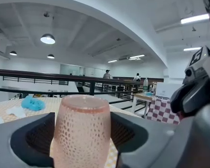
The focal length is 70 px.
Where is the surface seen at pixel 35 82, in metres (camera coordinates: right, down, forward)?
(-5.483, -0.019, 4.234)

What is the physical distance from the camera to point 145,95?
4.571 ft

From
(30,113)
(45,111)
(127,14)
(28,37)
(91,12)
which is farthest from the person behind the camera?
(28,37)

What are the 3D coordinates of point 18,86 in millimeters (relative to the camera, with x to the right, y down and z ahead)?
(-6593, 418, 3298)

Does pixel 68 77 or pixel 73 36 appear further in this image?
pixel 73 36

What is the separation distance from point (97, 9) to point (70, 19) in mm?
2548

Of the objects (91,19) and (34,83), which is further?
(34,83)

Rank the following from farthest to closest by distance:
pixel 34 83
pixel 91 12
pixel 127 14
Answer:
pixel 34 83, pixel 127 14, pixel 91 12

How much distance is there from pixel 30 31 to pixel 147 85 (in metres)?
5.693

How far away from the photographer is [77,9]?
0.832m

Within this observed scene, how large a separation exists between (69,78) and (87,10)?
48.26 inches

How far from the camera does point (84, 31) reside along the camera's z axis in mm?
3412

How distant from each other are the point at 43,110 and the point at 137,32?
2437mm

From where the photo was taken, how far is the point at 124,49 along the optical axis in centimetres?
530.8

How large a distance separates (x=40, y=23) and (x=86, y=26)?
234.3 cm

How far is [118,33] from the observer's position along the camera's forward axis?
11.797 ft

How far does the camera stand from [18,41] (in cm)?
232.4

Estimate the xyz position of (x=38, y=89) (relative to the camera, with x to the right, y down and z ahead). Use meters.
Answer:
(-5.309, 0.598, 4.435)

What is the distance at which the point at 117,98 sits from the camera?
160.99 inches

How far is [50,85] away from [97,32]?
544.1 centimetres

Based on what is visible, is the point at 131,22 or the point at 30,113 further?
the point at 131,22

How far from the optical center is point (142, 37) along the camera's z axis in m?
1.910

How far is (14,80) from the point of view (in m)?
3.051
